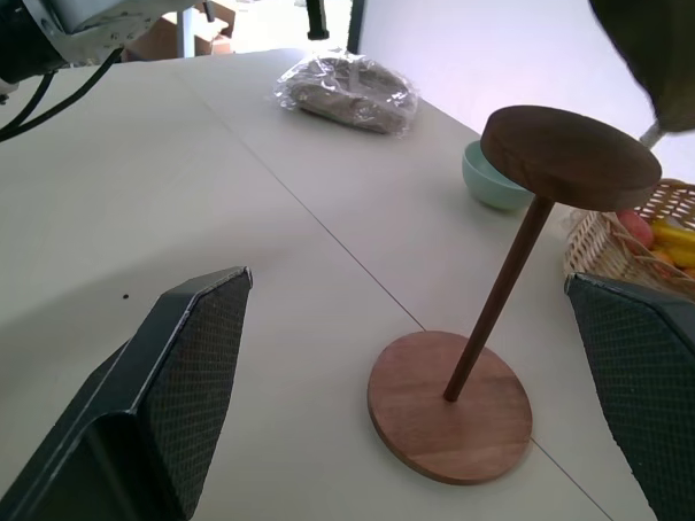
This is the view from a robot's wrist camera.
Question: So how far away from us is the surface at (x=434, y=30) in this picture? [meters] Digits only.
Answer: 0.843

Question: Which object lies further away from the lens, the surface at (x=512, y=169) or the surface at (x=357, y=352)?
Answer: surface at (x=357, y=352)

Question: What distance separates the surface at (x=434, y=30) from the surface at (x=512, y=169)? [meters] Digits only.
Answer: 0.762

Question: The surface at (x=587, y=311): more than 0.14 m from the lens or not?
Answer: No.

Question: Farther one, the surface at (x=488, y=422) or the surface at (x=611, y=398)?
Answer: surface at (x=488, y=422)

